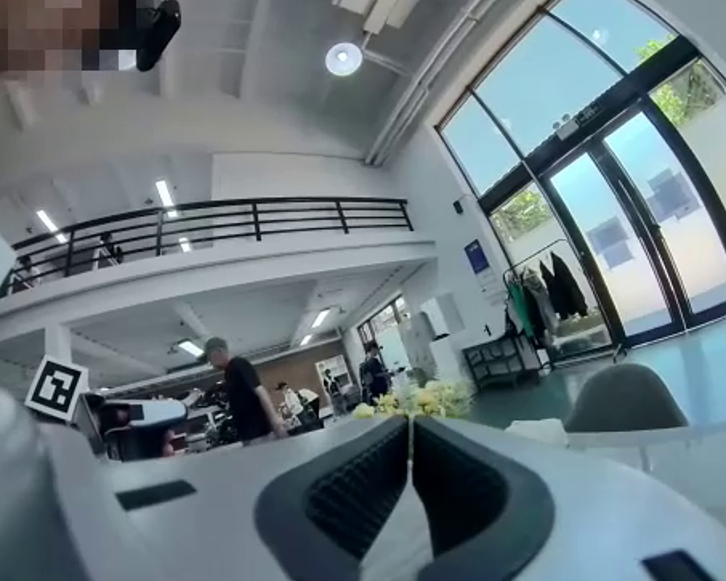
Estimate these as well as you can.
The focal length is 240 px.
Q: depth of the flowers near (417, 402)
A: 0.37 m
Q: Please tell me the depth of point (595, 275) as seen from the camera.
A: 2.04 m
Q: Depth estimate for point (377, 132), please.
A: 4.76 m
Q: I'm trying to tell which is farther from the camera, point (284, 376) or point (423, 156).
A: point (284, 376)
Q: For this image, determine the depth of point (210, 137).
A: 3.59 m
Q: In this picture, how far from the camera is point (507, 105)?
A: 2.60 m
